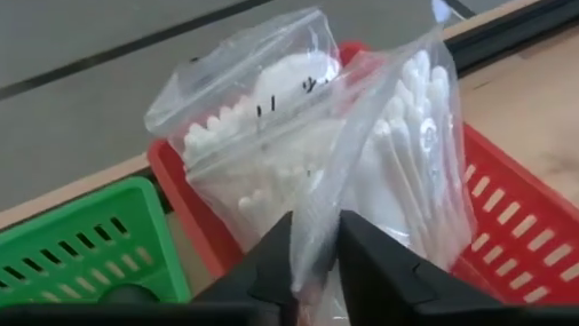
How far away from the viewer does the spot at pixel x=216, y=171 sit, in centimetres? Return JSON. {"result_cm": 13.0}
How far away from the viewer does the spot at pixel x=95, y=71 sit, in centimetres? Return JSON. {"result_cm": 160.0}
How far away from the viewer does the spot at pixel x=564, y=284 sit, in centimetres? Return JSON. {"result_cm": 13.1}
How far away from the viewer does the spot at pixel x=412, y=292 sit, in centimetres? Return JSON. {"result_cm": 6.2}
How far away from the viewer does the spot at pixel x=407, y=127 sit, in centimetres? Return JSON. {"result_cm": 11.3}
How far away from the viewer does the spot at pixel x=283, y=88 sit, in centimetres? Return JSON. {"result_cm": 13.8}
